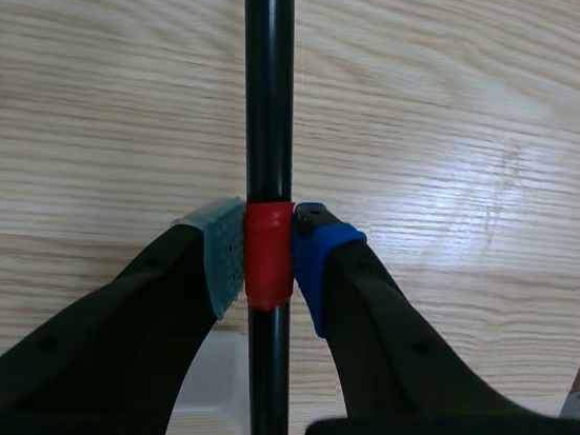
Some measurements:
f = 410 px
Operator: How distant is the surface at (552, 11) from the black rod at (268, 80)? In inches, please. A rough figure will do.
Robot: 6 in
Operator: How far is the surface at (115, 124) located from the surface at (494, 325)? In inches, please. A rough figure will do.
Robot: 8 in
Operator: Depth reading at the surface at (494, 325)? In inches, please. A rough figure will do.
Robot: 9 in
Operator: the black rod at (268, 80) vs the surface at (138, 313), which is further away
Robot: The black rod at (268, 80)
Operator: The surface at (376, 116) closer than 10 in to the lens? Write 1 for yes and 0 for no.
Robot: 1
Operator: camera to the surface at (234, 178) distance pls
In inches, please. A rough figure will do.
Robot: 6 in
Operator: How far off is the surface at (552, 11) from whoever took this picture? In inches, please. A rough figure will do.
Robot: 7 in
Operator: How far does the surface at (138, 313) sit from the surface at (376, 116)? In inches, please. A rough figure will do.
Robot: 5 in
